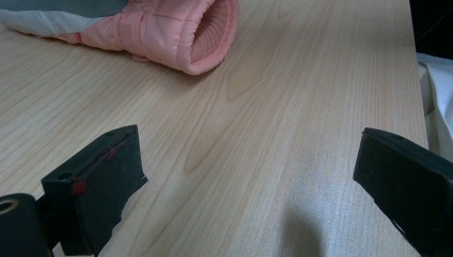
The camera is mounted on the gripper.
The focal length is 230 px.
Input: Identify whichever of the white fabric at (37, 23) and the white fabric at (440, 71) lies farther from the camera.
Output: the white fabric at (440, 71)
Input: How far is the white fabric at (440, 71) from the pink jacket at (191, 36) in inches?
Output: 8.5 inches
